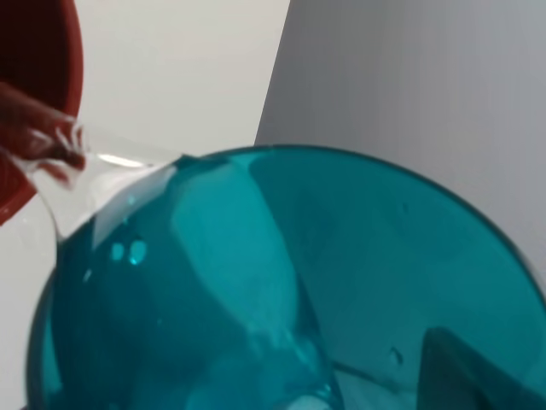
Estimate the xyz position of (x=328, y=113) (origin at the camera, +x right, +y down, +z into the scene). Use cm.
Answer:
(4.8, -8.5, 47.5)

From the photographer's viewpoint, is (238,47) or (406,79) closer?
(238,47)

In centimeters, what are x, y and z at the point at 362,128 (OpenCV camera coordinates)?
(7.8, -6.9, 46.4)

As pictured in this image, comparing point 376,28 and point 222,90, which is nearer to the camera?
point 222,90

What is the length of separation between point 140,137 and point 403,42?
287mm

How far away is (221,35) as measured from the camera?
0.900ft

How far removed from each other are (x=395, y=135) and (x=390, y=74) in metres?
0.055

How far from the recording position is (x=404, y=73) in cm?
45.7

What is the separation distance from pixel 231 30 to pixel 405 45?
22.5 cm

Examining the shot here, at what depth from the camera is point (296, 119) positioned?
493 millimetres

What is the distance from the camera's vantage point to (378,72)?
457mm

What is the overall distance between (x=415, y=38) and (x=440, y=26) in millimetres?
22

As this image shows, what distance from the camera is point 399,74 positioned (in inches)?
18.03

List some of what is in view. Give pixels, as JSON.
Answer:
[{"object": "teal cup", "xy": [281, 283]}]

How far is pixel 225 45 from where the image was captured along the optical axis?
10.95 inches

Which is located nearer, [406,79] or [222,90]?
[222,90]

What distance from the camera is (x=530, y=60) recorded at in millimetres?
416

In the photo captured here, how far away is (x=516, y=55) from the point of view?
42.0cm
